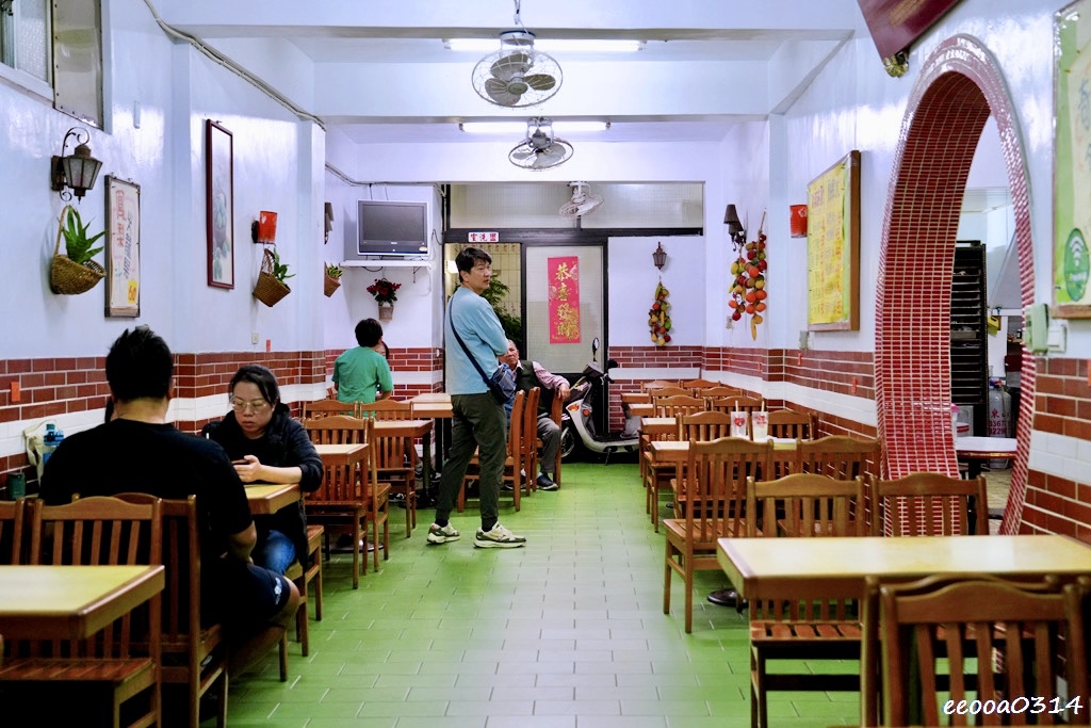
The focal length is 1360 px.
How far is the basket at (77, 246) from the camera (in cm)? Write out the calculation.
Edge pixels: (73, 206), (57, 295)
Real size ≈ 34.4 cm
Size in pixels = √((73 − 57)² + (295 − 206)²) = 90 px
Depth = focal length × real size / size in pixels = 1360 × 34.4 / 90 = 519.8 cm
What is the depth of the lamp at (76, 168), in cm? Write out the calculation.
Edge pixels: (78, 127), (78, 201)
Real size ≈ 27.5 cm
Size in pixels = 201 − 127 = 74 px
Depth = focal length × real size / size in pixels = 1360 × 27.5 / 74 = 505.4 cm
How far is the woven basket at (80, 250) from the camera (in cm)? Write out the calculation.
Edge pixels: (72, 205), (56, 294)
Real size ≈ 34.6 cm
Size in pixels = √((72 − 56)² + (294 − 205)²) = 90 px
Depth = focal length × real size / size in pixels = 1360 × 34.6 / 90 = 522.8 cm
